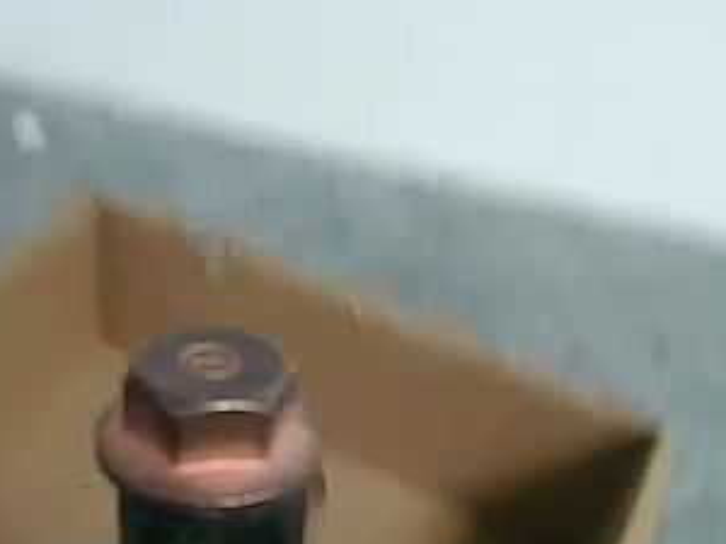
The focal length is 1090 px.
depth from camera for the bolt near <209, 417>
Round it.

About 9 cm from the camera.

What distance separates point <151, 114> from the camera? Round it.

The depth is 41 cm.

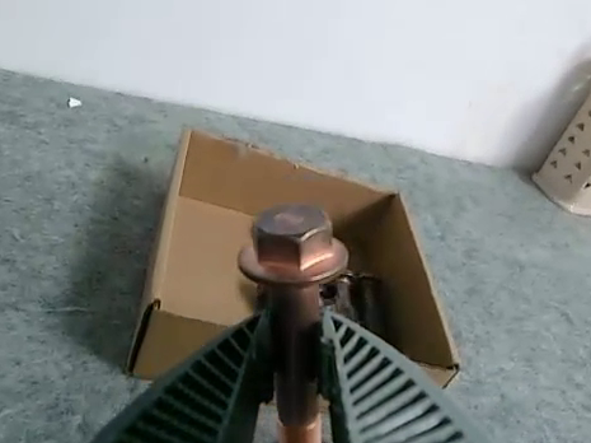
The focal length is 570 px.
depth from camera for the copper bolt near <294, 321>
Round it.

About 12 cm from the camera.

What distance separates point <88, 308> from the camera? Round it.

The depth is 28 cm.

